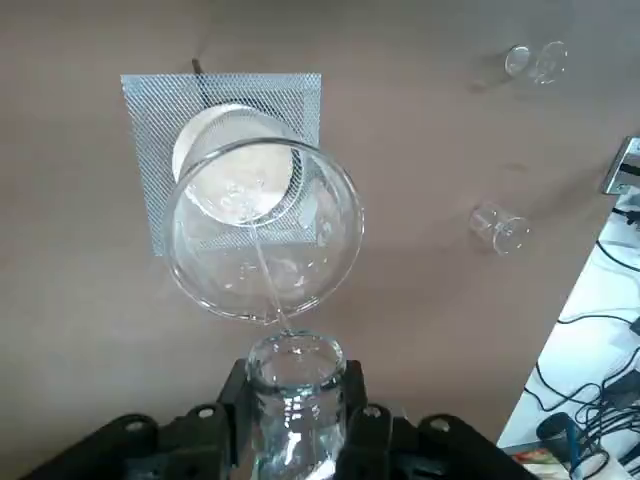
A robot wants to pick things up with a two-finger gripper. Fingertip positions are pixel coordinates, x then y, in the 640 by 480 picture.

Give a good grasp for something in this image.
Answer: [[300, 201], [364, 181]]

